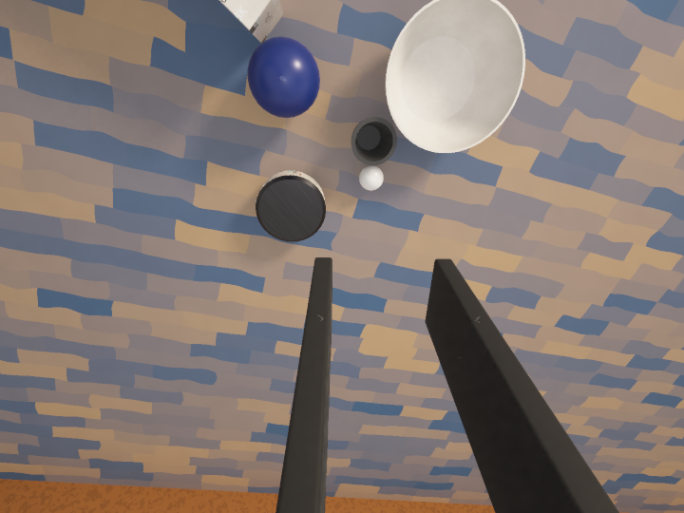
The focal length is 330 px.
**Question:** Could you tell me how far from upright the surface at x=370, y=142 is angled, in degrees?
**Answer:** 89

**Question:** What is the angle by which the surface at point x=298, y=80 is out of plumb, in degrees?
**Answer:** 64

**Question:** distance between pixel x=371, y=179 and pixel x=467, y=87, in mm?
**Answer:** 153

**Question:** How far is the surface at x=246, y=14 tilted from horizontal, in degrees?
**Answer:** 0

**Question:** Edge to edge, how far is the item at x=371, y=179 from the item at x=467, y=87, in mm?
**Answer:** 51

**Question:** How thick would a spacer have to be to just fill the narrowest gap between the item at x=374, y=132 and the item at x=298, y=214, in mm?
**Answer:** 59

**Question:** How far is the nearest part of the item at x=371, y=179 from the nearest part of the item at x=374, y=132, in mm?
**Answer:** 10

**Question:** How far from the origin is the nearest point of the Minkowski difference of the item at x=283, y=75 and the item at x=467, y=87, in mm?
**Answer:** 66

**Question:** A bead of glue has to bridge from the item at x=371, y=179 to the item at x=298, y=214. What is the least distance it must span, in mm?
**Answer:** 48

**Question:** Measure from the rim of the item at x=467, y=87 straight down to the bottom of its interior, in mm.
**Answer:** 50

